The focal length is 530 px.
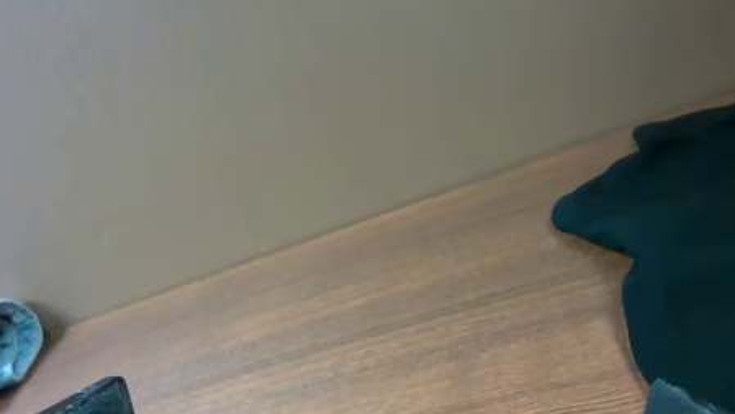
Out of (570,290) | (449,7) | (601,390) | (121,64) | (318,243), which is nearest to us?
(601,390)

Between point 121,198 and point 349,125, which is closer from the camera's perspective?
point 349,125

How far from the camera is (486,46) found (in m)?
0.54

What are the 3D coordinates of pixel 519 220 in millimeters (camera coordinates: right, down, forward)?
(145, 13, 498)

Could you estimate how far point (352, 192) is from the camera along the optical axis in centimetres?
63.7

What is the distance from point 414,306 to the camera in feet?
1.47

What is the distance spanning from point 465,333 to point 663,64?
0.37 m

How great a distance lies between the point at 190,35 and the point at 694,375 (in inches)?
20.82

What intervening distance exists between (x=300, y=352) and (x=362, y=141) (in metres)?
0.25

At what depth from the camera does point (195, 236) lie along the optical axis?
683mm

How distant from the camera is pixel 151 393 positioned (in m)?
0.51

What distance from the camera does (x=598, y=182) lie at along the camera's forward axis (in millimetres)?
472

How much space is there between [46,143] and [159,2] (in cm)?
22.5

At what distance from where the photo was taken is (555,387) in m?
0.31

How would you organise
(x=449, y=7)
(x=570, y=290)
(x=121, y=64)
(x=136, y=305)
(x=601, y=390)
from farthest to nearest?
(x=136, y=305) > (x=121, y=64) > (x=449, y=7) > (x=570, y=290) > (x=601, y=390)

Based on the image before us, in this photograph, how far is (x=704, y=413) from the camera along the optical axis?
0.246 feet

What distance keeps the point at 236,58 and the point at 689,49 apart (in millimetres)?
470

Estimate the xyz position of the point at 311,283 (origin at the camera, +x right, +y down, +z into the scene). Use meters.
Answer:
(-0.058, 0.081, 0.564)

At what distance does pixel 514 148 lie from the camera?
592 millimetres

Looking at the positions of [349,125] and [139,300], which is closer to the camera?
[349,125]

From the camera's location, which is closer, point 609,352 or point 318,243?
point 609,352

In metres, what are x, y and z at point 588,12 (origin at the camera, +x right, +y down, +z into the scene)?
(0.220, -0.194, 0.514)

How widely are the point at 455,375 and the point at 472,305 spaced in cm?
7.3
